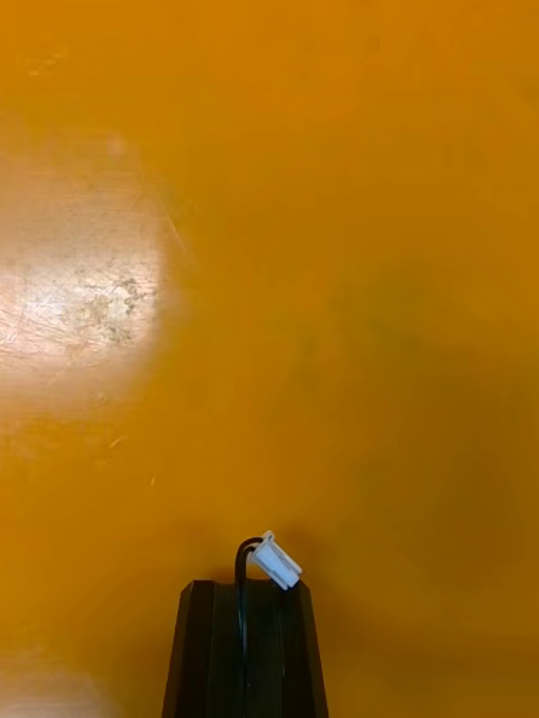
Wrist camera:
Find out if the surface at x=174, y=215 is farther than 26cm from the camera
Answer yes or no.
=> No.
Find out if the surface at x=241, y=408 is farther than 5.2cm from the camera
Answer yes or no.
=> Yes.
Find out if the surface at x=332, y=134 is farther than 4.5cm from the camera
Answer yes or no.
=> Yes.
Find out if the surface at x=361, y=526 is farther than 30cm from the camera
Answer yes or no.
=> No.
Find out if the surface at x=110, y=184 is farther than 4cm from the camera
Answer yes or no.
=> Yes.
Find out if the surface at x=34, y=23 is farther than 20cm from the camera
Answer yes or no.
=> No.
